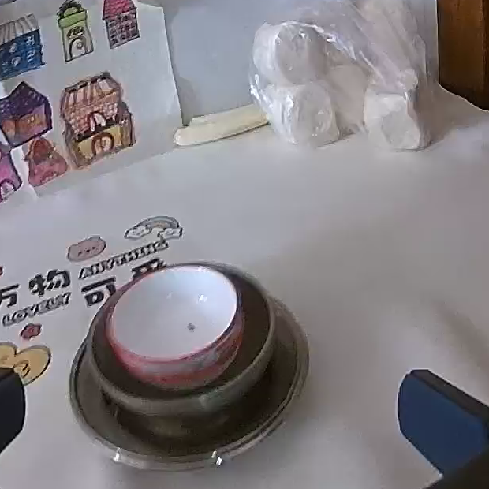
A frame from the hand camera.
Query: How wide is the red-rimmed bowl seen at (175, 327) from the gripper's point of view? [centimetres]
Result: 9.3 cm
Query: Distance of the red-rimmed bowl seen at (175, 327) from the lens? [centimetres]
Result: 39.1 cm
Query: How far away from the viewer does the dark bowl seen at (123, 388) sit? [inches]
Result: 14.2 in
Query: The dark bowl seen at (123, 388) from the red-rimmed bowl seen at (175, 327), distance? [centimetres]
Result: 5.6 cm
